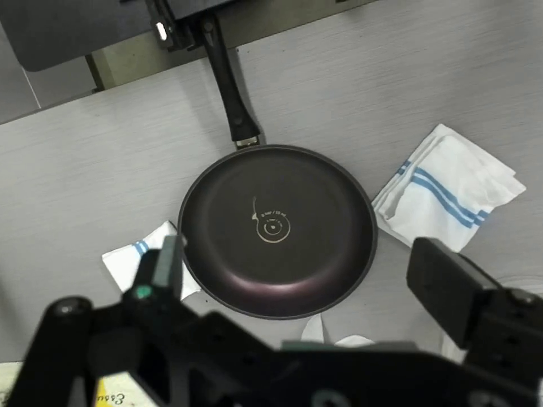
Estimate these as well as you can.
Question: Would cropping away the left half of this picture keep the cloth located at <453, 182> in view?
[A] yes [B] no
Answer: A

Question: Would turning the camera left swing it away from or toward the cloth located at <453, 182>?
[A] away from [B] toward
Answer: A

